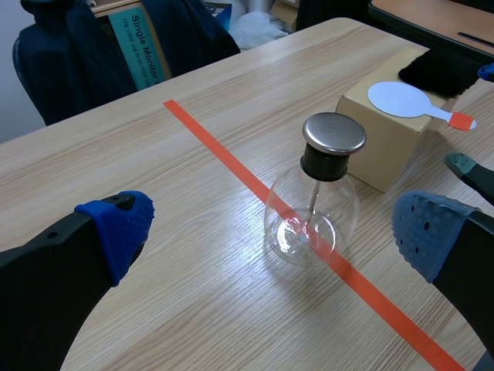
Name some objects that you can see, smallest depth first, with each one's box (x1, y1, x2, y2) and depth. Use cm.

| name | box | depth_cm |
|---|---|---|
| orange tape strip | [164, 100, 465, 371] | 26.9 |
| clear glass bottle | [265, 113, 367, 266] | 27.9 |
| orange tape strip | [448, 112, 474, 131] | 31.6 |
| white round paddle | [368, 82, 476, 131] | 33.9 |
| beige cardboard box | [337, 48, 455, 192] | 33.9 |
| black fluffy brush | [398, 49, 483, 97] | 35.2 |
| dark blue jacket | [17, 0, 239, 125] | 52.3 |
| white plastic bag | [230, 12, 288, 49] | 222.2 |

